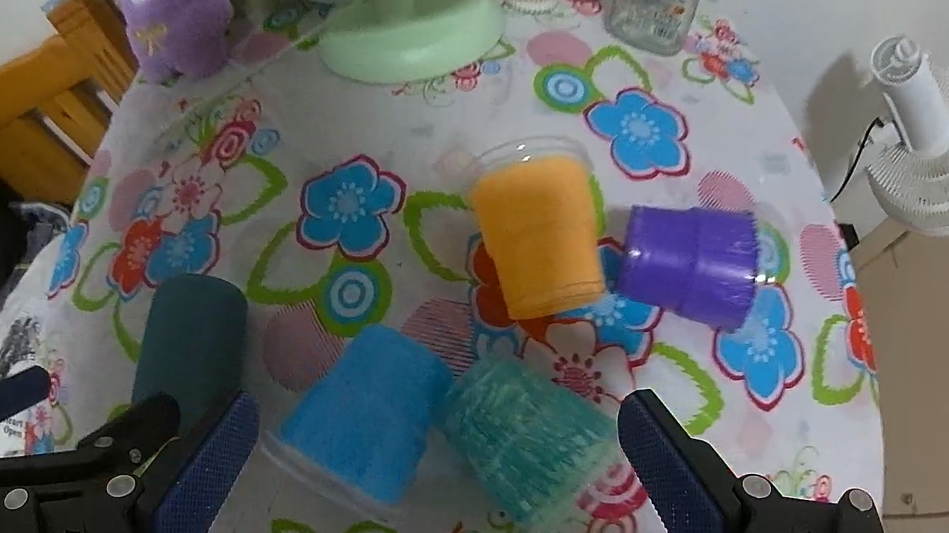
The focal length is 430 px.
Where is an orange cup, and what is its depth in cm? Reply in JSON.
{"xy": [529, 193], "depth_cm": 20.9}
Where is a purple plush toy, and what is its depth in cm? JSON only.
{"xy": [177, 12], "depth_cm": 31.2}
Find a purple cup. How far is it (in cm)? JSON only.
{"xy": [688, 262], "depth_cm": 19.2}
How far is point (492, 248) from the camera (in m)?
0.231
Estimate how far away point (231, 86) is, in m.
0.369
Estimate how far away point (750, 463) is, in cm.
19.3
